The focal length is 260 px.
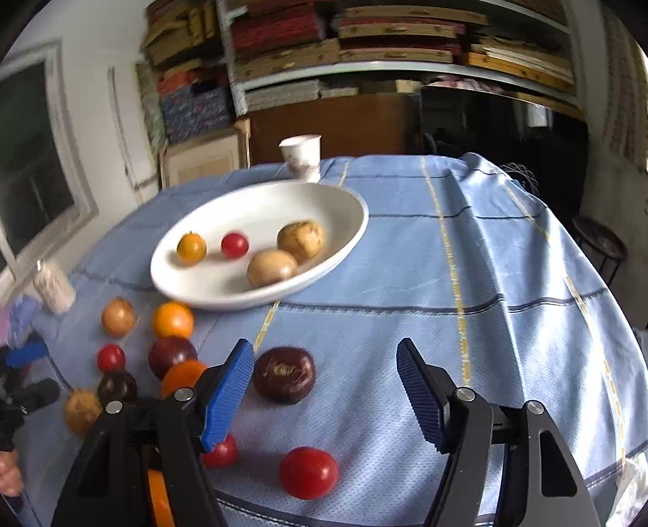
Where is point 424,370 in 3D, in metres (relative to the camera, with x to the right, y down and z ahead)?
(0.036, 0.038, 0.083)

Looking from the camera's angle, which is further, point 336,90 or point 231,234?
point 336,90

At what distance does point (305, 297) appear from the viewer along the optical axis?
23.1cm

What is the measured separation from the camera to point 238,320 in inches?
8.55

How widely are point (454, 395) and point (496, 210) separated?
0.34 m

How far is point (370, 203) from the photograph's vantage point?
0.37m

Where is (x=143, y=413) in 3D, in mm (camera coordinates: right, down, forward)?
(-61, 49, 60)

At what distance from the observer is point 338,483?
10.5 cm

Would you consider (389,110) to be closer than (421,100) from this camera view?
No

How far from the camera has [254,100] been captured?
1178 millimetres

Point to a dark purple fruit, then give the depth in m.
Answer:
[284,375], 0.151 m

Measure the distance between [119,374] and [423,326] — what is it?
254 mm

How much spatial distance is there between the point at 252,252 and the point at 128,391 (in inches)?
8.01

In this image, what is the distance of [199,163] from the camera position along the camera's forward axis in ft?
4.25

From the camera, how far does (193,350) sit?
170 millimetres

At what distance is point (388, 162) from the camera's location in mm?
510

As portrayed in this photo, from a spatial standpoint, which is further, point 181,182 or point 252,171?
point 181,182

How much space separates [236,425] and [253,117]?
4.625 feet

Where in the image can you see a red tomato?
(309, 472)
